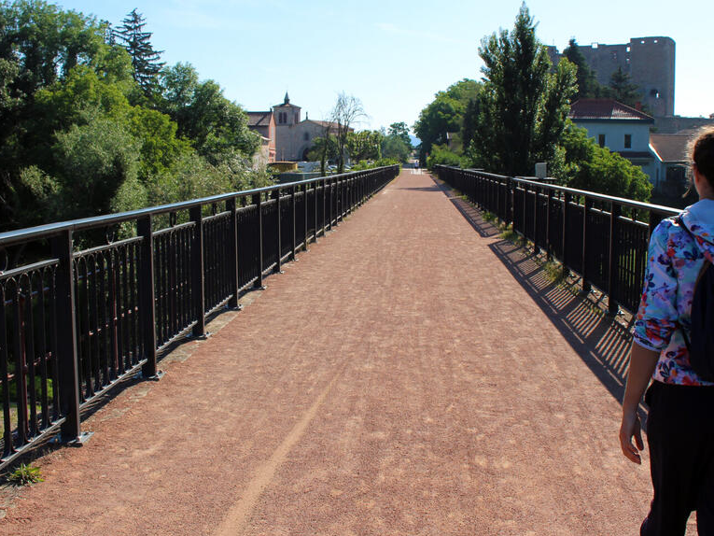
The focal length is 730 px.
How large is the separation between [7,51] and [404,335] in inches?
1830

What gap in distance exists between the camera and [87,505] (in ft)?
10.9

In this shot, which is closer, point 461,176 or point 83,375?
point 83,375

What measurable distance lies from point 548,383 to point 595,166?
46071mm

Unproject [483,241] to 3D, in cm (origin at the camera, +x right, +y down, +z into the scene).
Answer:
(241, -51, 1377)

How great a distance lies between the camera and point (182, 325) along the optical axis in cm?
600

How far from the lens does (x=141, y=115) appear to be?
164 feet

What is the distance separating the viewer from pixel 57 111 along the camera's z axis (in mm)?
42734

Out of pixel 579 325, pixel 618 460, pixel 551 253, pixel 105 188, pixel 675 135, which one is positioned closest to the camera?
pixel 618 460

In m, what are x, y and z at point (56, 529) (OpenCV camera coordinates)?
(-1.25, 1.09, 3.11)

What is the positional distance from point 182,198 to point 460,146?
42646 mm

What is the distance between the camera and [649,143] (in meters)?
74.7

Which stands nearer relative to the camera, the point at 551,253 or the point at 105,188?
the point at 551,253

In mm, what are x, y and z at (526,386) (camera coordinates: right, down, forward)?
(1161, 803, 4967)

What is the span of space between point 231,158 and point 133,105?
8.84 m

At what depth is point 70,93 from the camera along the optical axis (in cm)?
4317

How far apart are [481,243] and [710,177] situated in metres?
11.4

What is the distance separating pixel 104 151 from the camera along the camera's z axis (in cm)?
3843

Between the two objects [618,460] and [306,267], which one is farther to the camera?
[306,267]

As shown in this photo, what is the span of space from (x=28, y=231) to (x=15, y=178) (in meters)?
43.4

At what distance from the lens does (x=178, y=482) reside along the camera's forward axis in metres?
3.54

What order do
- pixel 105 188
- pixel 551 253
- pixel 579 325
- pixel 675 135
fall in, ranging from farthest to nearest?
pixel 675 135
pixel 105 188
pixel 551 253
pixel 579 325

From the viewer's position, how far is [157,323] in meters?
5.44
